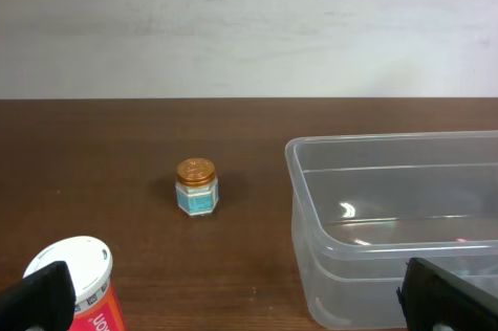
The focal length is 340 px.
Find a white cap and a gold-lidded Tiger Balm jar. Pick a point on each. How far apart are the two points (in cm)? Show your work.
White cap: at (83, 250), depth ~ 16.3 cm
Gold-lidded Tiger Balm jar: at (196, 188), depth ~ 34.0 cm
Offset in the image plane ~ 3.5 cm
Depth offset = 34.0 - 16.3 = 17.7 cm
Total distance = sqrt(offset in the image plane**2 + depth offset**2) = sqrt(3.5**2 + 17.7**2) = 18.0 cm
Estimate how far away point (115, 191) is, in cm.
39.5
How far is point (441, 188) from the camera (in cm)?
33.2
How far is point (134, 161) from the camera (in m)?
0.446
